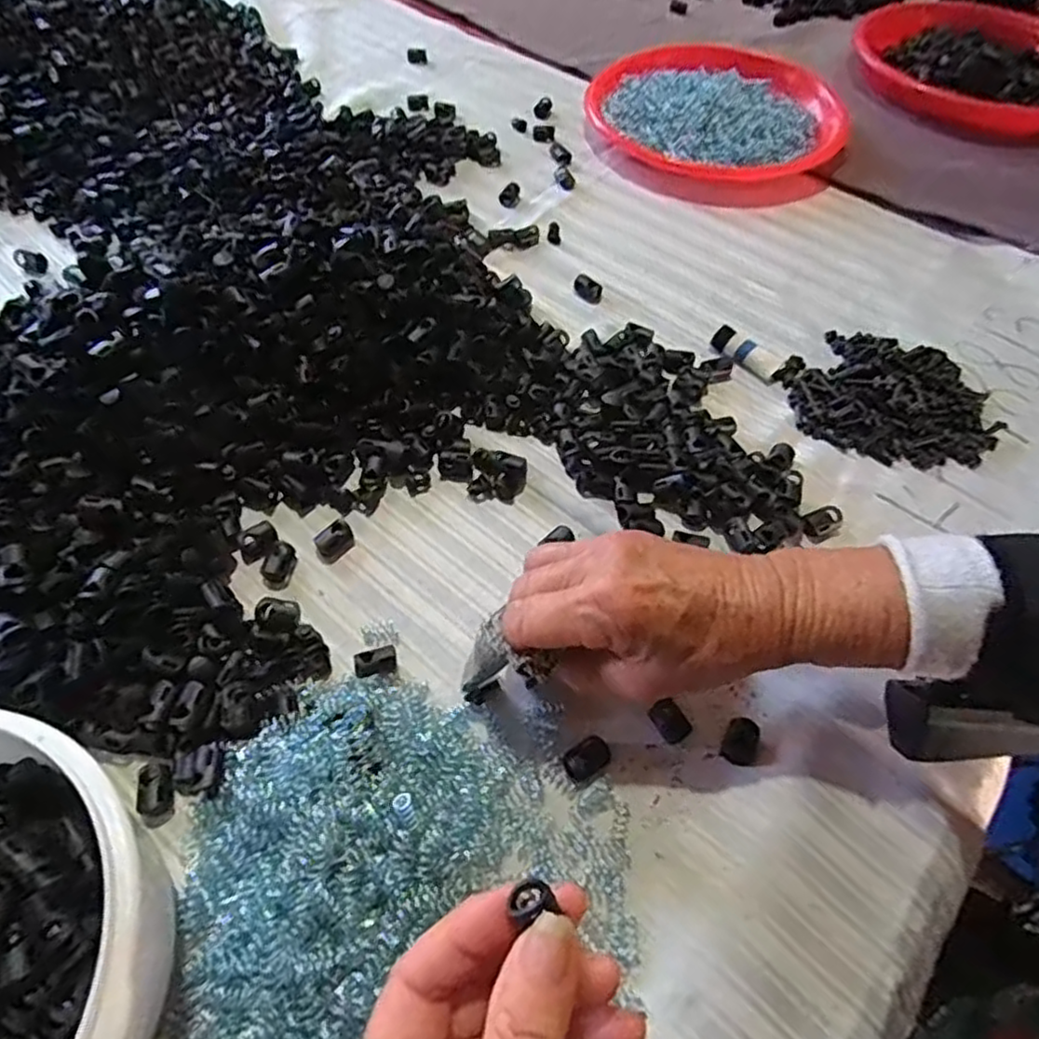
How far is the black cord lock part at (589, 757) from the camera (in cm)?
30.4
